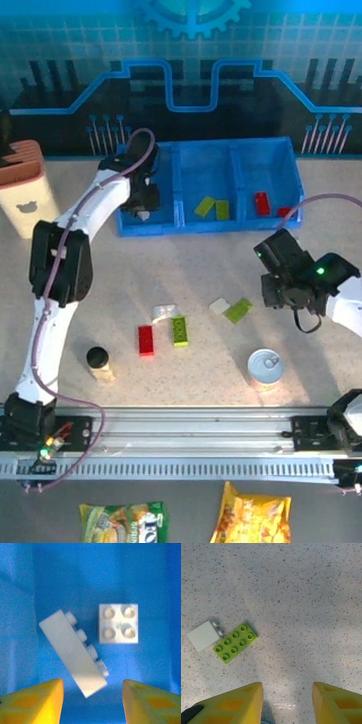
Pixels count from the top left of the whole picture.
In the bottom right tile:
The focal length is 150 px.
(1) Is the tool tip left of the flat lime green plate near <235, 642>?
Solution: No
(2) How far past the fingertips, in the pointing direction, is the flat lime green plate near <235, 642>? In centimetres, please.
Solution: 12.5 cm
